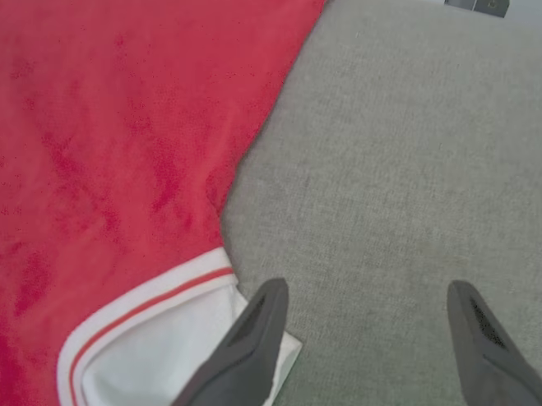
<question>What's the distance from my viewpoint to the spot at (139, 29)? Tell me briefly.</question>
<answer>301 mm, roughly.</answer>
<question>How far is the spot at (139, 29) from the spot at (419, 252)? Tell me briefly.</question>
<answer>approx 238 mm</answer>
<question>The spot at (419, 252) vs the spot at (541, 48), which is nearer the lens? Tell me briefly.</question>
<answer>Pretty sure it's the spot at (419, 252).</answer>
